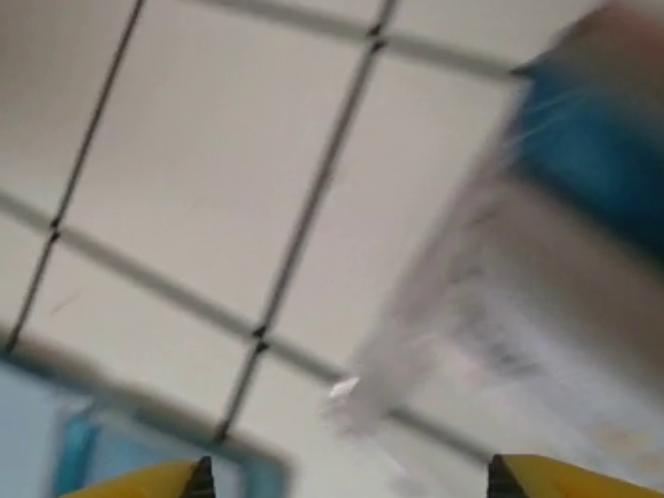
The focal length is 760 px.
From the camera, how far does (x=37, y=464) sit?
258mm

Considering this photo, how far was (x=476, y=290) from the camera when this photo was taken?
6.09 inches

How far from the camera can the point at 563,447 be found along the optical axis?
18.2 cm

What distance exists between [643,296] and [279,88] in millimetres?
147

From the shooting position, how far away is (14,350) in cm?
28.4

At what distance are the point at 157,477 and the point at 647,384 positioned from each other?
8.7cm

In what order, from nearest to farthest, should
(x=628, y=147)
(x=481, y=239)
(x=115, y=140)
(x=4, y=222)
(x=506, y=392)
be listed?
(x=628, y=147), (x=481, y=239), (x=506, y=392), (x=115, y=140), (x=4, y=222)

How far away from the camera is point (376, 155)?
0.23 metres

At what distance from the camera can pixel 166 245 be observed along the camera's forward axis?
257 mm

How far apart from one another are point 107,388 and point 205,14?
13.4 centimetres

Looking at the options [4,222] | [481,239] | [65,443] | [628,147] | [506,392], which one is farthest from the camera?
[4,222]

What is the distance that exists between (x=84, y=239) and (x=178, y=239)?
4.2 centimetres

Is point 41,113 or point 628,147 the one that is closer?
point 628,147

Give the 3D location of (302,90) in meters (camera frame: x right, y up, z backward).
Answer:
(-0.009, 0.051, -0.239)

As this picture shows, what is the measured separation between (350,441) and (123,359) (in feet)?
0.29

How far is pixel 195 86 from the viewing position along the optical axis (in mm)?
259

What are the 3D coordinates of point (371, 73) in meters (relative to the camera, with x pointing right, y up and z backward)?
(0.012, 0.054, -0.229)

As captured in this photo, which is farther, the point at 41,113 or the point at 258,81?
the point at 41,113

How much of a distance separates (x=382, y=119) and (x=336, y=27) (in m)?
0.04

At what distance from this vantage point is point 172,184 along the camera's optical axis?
25.9 centimetres

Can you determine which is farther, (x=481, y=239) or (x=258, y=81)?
(x=258, y=81)

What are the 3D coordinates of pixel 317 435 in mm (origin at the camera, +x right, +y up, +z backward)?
(-4, -55, -225)

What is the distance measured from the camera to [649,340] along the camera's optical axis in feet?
0.42
